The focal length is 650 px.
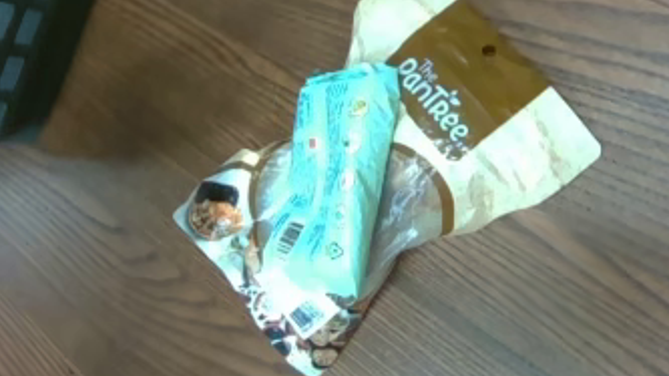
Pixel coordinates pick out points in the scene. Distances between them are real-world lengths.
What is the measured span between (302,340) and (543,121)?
7.45 inches

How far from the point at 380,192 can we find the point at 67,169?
0.300 m

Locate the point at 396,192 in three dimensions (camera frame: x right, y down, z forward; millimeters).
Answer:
(33, 2, 338)

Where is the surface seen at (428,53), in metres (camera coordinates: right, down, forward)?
(0.050, -0.071, 0.342)

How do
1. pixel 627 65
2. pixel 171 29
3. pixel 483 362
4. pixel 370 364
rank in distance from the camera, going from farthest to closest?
pixel 171 29 → pixel 370 364 → pixel 483 362 → pixel 627 65

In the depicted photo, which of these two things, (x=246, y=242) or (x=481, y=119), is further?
(x=246, y=242)

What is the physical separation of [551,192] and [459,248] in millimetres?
64

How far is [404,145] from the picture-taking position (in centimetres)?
33.8

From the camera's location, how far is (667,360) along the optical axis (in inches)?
12.31

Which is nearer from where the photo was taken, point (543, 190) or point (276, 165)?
point (543, 190)

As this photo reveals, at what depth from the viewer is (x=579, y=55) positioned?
0.338m

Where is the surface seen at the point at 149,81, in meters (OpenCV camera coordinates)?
(-0.135, -0.078, 0.485)

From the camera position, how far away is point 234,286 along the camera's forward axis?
0.404m

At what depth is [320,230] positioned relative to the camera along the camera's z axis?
0.345m

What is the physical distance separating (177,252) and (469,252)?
0.214 m

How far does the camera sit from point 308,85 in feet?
1.246

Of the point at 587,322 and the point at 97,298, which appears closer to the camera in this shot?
the point at 587,322

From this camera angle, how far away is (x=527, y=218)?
1.143 ft

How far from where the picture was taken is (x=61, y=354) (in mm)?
525

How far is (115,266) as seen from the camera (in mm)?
498

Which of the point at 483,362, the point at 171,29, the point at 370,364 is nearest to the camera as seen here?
the point at 483,362

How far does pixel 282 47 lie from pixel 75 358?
0.295 meters

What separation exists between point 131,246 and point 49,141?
0.406 feet
